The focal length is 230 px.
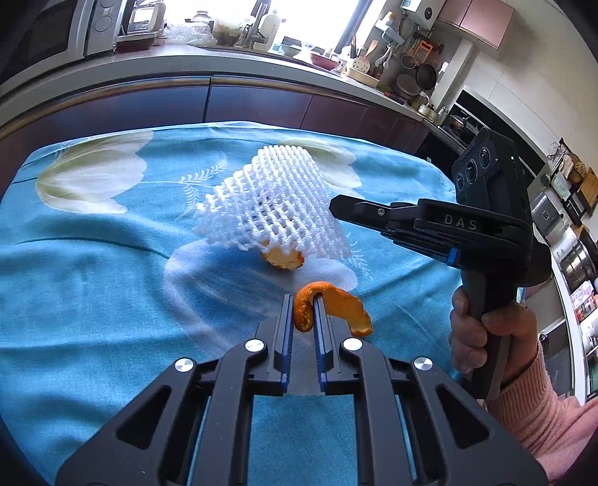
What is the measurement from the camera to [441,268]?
25.9 cm

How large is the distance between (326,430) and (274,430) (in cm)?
3.4

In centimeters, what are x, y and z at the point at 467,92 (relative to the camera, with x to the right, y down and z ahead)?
(133.3, -120.2, 118.4)

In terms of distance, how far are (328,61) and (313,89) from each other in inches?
22.72

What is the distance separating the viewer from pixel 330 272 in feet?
0.635

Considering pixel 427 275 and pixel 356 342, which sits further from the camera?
pixel 427 275

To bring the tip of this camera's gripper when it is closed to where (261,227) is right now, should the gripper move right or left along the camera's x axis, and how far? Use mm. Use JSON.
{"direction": "left", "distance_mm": 25}

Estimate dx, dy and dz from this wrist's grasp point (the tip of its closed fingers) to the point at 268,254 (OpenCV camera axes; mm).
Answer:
(-23, -26, 33)

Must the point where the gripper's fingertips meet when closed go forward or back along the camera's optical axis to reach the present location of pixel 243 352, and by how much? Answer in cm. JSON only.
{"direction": "back", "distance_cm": 5.7}

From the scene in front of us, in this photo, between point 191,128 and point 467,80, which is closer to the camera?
point 191,128

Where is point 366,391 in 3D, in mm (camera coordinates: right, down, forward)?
(19, 44, 56)

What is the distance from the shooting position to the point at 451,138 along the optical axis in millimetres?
1143

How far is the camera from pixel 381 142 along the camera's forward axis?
3.707ft

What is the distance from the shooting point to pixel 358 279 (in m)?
0.201

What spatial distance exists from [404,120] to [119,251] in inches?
55.53

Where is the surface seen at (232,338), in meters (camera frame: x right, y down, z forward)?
(-0.043, 0.060, 0.129)

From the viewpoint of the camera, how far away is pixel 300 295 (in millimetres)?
119

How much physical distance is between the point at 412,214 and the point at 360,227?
12.5 centimetres

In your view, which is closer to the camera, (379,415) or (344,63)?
(379,415)

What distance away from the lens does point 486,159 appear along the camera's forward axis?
125 millimetres

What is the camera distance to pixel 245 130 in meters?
0.283

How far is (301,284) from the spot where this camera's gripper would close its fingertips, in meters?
0.045

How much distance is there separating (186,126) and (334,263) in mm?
248

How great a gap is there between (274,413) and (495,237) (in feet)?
0.527

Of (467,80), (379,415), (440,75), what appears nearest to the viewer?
(379,415)

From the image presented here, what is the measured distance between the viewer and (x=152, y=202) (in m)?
0.170

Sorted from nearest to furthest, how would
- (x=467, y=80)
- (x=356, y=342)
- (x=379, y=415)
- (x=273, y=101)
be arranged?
(x=379, y=415)
(x=356, y=342)
(x=273, y=101)
(x=467, y=80)
